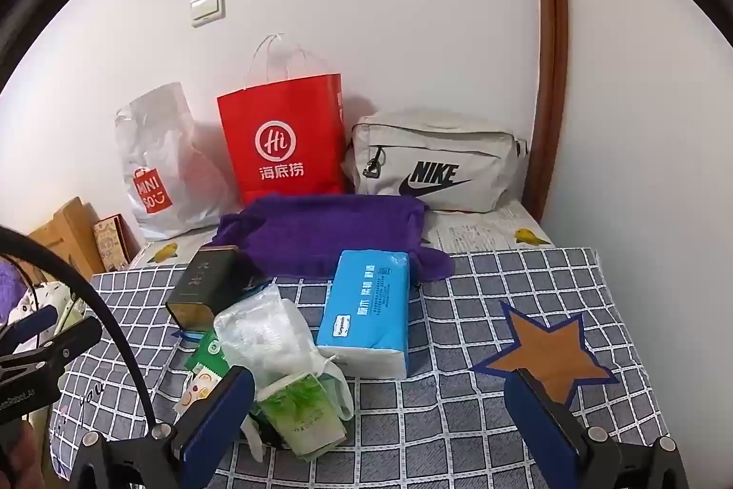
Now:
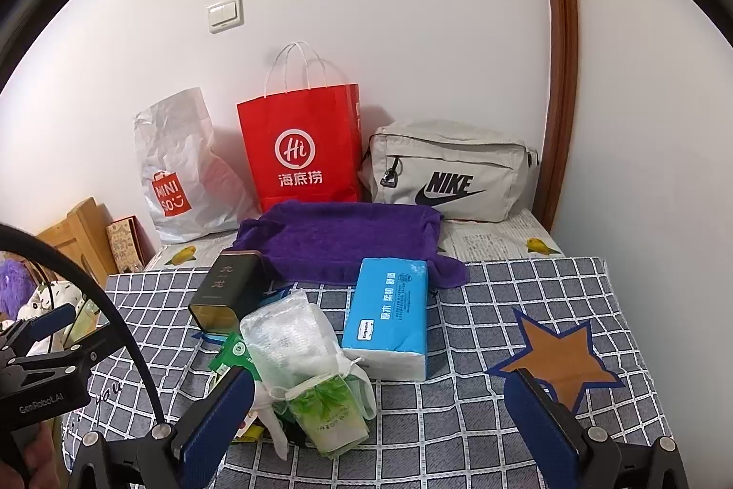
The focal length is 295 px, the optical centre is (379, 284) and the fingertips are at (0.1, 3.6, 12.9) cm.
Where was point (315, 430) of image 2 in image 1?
[290, 432]
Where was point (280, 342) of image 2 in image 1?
[253, 340]
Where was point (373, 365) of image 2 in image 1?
[351, 362]
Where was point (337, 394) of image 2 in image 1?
[310, 394]
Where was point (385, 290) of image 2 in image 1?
[363, 284]
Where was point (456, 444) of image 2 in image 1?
[438, 446]
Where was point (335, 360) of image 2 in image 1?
[309, 358]
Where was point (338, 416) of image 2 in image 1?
[313, 417]
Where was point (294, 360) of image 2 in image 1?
[268, 358]
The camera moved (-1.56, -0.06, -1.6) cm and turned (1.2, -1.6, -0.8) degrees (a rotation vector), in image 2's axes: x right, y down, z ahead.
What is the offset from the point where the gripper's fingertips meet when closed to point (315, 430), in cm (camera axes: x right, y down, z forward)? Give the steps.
Same point in image 1: (290, 432)
Lens distortion: too large to triangulate
Estimated depth ≈ 24.1 cm
Right of the camera ≈ -5.8 cm
Down from the camera ≈ 13.3 cm
Offset = (right, down, depth) − fingertips = (-5.8, 13.3, 24.1) − (0.1, 3.6, 12.9) = (-5.9, 9.7, 11.2) cm
Between the fingers? no
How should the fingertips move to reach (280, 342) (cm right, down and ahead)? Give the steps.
Same point in image 1: (253, 340)
Lens distortion: too large to triangulate
Estimated depth ≈ 28.9 cm
Right of the camera ≈ -10.3 cm
Down from the camera ≈ 6.0 cm
Offset = (right, down, depth) − fingertips = (-10.3, 6.0, 28.9) − (0.1, 3.6, 12.9) = (-10.4, 2.4, 16.0) cm
Between the fingers? no
